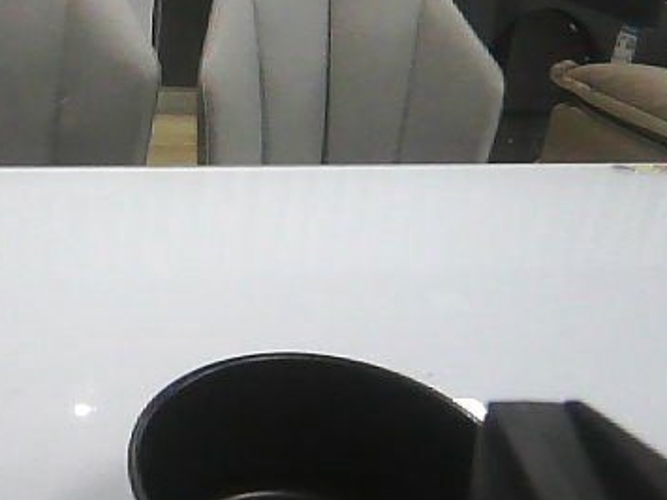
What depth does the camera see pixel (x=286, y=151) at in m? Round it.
1.36 m

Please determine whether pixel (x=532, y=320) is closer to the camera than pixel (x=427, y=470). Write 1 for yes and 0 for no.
0

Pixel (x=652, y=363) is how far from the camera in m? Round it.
0.70 m

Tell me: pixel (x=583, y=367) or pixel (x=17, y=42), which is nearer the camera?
Pixel (x=583, y=367)

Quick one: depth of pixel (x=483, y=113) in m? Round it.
1.34 m

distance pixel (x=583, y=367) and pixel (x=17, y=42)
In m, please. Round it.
0.87 m

